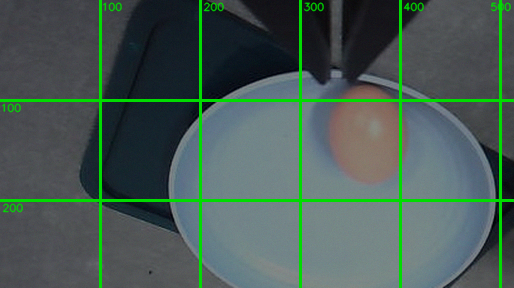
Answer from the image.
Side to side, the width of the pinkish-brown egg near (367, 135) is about 0.042 m.
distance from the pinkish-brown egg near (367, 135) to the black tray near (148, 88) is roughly 0.134 m
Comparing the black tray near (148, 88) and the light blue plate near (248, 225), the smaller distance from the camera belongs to the black tray.
